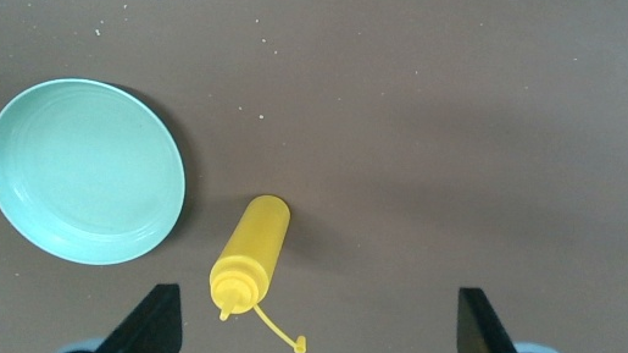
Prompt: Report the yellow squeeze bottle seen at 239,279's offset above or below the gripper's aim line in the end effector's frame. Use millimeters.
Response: 76 mm down

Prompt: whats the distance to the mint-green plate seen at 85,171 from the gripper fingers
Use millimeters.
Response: approx. 425 mm

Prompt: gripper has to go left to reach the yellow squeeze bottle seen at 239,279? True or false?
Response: true

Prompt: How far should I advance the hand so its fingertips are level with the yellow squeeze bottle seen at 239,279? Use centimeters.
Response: approx. 18.2 cm

